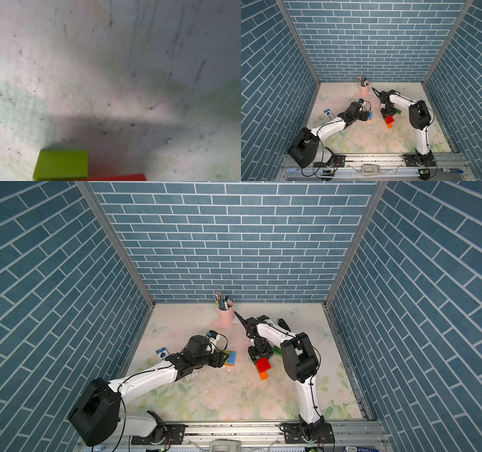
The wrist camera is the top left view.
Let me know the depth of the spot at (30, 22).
2.6 in
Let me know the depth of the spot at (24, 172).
4.2 in
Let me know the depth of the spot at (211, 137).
4.6 in
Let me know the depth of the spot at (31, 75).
3.0 in
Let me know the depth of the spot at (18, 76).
3.0 in
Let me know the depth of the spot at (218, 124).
4.4 in
